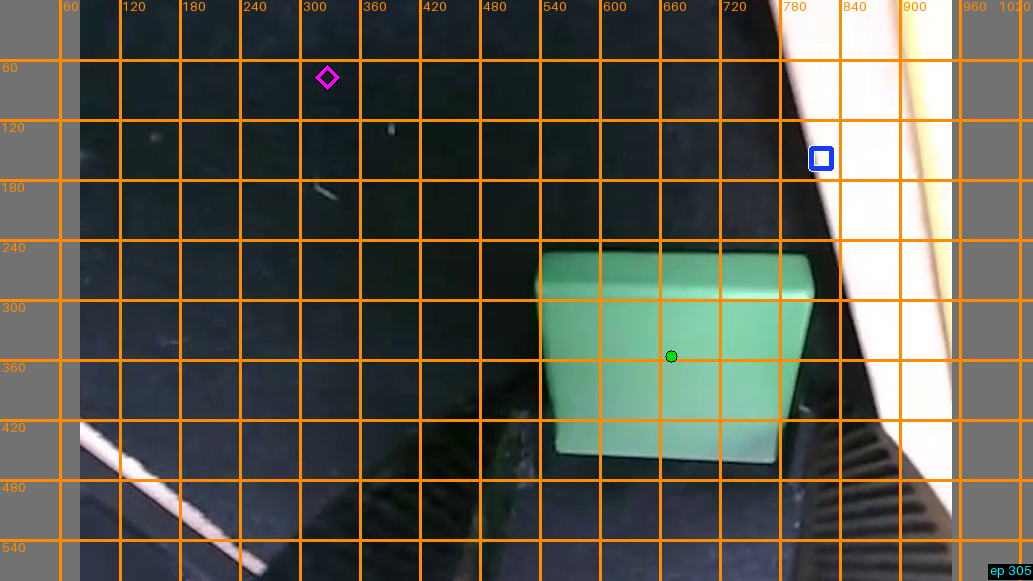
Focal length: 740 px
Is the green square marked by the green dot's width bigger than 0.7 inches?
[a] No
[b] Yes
[b]
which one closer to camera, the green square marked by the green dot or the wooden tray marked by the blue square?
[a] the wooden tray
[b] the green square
[a]
